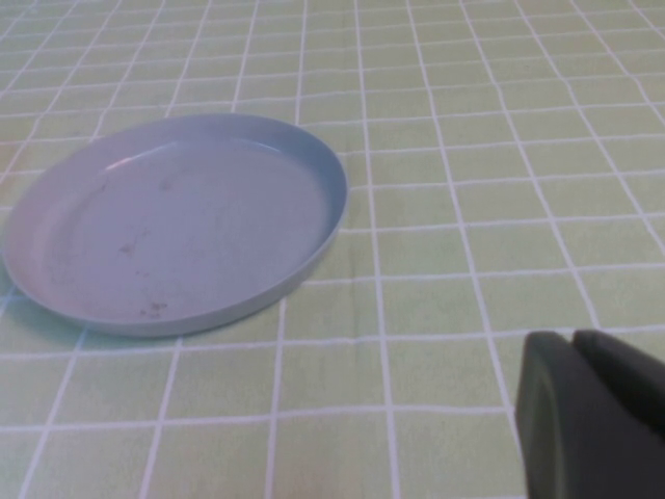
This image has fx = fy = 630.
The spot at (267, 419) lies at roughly 0.273 metres from the camera.
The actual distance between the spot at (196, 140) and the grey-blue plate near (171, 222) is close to 0.085 metres.
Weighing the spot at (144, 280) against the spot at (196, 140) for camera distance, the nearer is the spot at (144, 280).
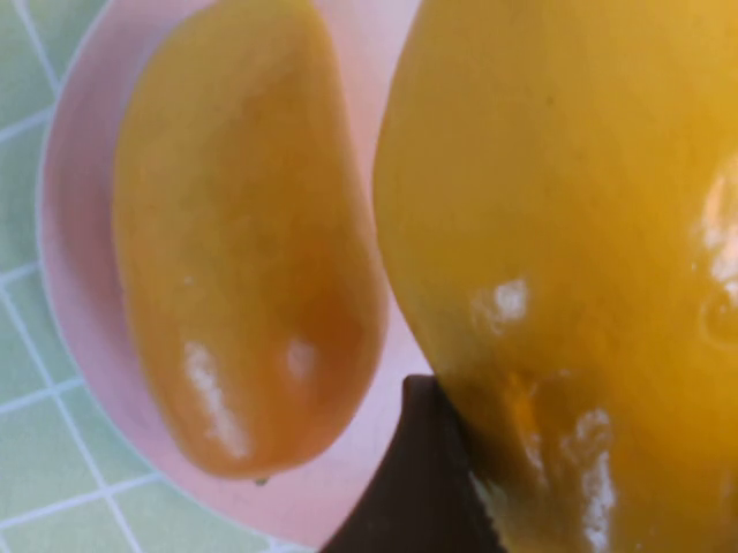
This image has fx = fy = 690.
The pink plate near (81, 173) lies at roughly 0.200 metres from the camera.
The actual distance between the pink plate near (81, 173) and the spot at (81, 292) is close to 0.035 metres.
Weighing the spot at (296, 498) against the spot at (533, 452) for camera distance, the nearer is the spot at (533, 452).
